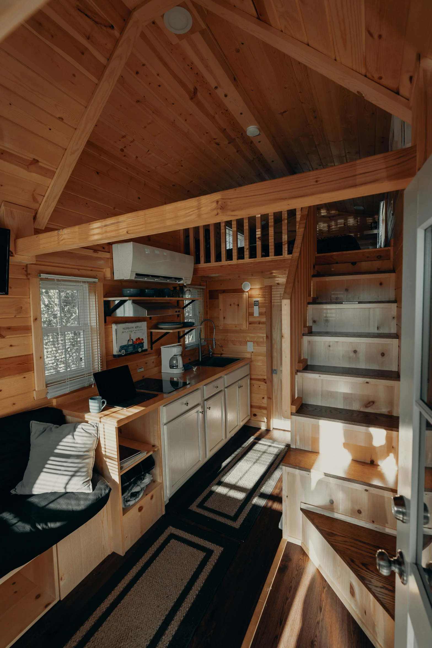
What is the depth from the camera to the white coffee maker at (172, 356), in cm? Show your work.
Edges: (174, 343), (174, 373)
True span across the view ≈ 31.2 cm
Span in the image = 373 − 343 = 30 px
Focal length ≈ 310 px
Distance = focal length × true span ÷ span in the image = 310 × 31.2 ÷ 30 = 322.4 cm
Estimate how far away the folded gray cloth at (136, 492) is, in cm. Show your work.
Edges: (150, 473), (122, 507)
True span across the view ≈ 33.7 cm
Span in the image = √((150 − 122)² + (507 − 473)²) = 44 px
Distance = focal length × true span ÷ span in the image = 310 × 33.7 ÷ 44 = 237.4 cm
